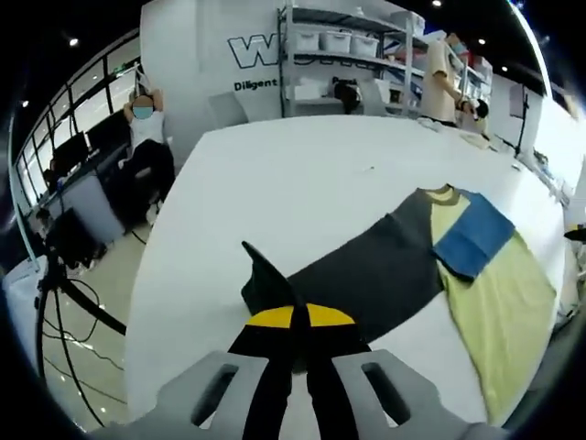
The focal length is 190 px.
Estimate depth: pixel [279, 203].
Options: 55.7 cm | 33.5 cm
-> 33.5 cm
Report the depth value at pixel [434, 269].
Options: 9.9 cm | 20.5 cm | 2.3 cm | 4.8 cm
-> 20.5 cm
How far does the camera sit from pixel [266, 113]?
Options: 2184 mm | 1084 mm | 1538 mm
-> 2184 mm
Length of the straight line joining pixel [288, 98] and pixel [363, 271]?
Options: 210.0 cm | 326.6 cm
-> 210.0 cm
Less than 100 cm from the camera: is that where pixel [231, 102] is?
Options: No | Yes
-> No
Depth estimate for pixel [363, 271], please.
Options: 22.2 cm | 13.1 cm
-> 22.2 cm
